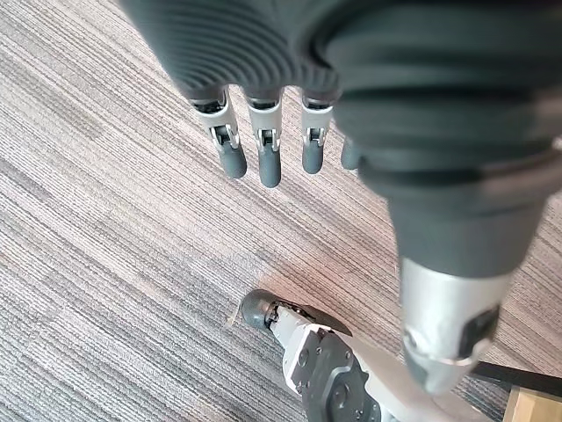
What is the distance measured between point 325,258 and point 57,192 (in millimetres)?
481

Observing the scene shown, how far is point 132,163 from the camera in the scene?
482 millimetres

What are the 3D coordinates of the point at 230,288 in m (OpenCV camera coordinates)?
(-0.102, 0.125, 0.463)

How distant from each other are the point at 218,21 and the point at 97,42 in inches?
24.97

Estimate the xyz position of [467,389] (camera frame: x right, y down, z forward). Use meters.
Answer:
(0.311, 0.299, 0.456)

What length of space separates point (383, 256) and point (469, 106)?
49.9 cm

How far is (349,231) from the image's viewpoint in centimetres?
50.9

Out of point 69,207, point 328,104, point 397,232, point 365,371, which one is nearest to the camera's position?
point 397,232

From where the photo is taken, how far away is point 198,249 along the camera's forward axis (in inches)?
18.54

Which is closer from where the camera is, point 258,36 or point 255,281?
point 258,36

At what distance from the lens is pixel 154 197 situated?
0.478 metres

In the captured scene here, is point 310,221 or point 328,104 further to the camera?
point 310,221

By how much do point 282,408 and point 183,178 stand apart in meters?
0.431

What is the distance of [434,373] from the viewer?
2.74 inches

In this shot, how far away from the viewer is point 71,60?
487mm

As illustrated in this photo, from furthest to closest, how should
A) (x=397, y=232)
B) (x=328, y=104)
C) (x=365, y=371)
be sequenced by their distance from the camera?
1. (x=365, y=371)
2. (x=328, y=104)
3. (x=397, y=232)

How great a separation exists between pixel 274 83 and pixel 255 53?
0.038 feet

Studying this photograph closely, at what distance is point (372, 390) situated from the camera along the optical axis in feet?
0.575

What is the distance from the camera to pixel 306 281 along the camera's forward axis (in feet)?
1.569

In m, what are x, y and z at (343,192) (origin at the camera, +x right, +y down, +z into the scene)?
(0.110, -0.051, 0.526)

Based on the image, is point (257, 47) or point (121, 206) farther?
point (121, 206)

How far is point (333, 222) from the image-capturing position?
0.509 m

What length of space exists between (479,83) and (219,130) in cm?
11.4
